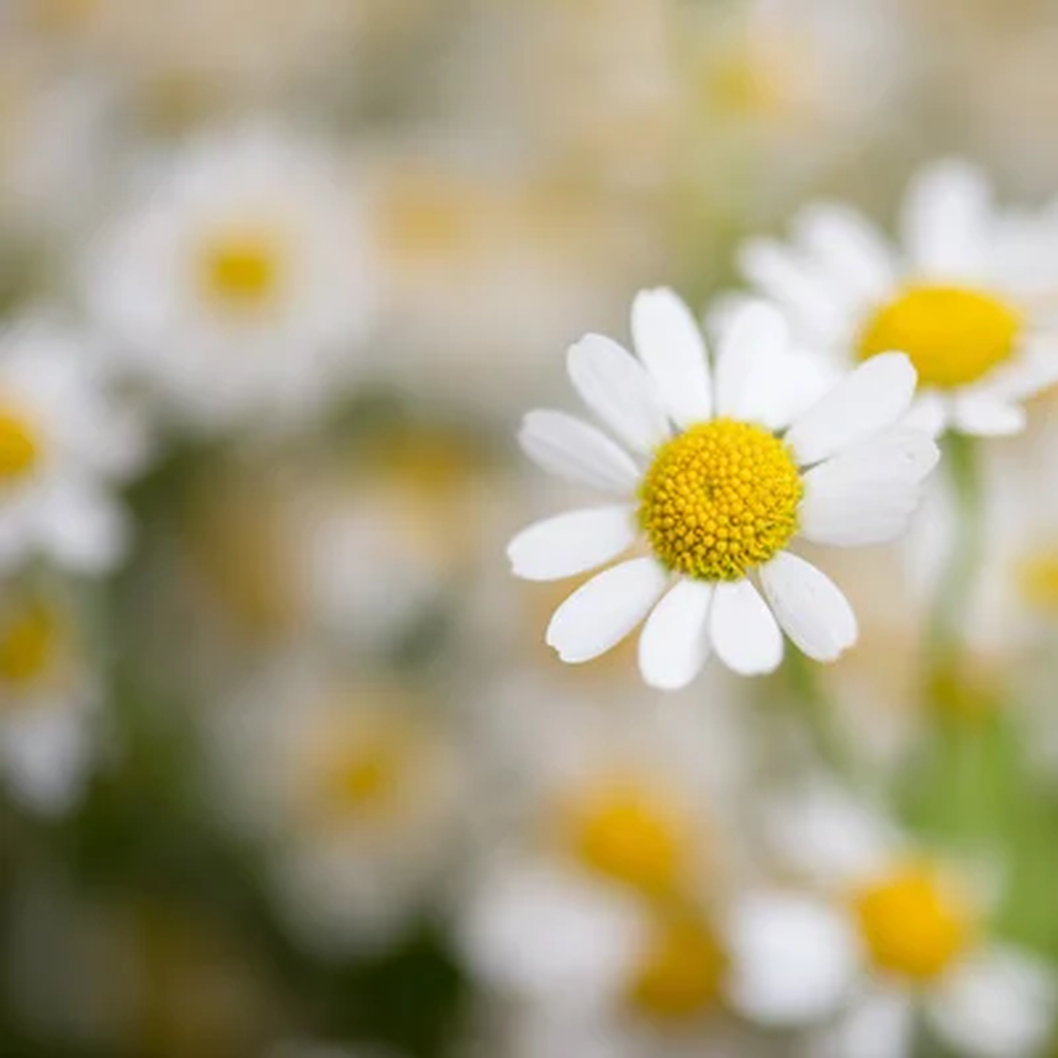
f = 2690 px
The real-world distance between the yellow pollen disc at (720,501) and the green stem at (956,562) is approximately 3.5cm.
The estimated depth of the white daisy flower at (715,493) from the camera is 13.8cm.
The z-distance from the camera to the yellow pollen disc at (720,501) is 13.8cm.
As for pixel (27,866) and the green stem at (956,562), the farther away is pixel (27,866).
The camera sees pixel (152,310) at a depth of 20.7cm.
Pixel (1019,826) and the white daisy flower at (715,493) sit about 6.4cm from each other.
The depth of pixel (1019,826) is 19.4cm.
